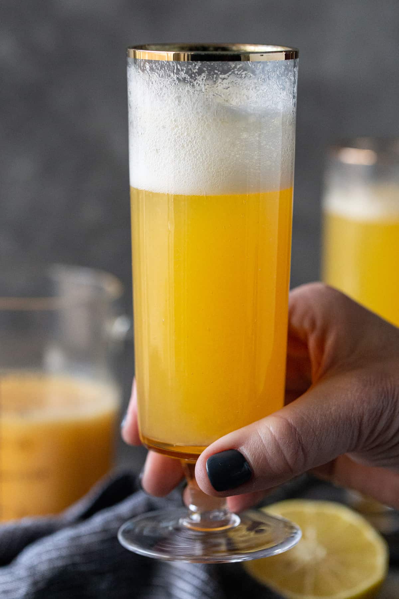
Quick one: depth of the gold rim of glass seen at <211, 52>?
(A) 65.1 centimeters
(B) 36.8 centimeters
(B) 36.8 centimeters

What length does the gold rim of glass seen at <211, 52> have?
(A) 3.0 centimeters
(B) 5.2 centimeters
(C) 9.0 centimeters
(B) 5.2 centimeters

